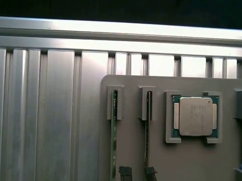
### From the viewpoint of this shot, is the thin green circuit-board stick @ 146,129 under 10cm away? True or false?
False

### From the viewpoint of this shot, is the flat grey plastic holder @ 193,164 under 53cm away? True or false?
True

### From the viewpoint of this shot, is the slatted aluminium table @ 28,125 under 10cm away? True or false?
False

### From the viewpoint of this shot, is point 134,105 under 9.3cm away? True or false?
False

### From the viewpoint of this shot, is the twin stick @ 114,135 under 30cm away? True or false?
True

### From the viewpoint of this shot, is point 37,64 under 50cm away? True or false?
True

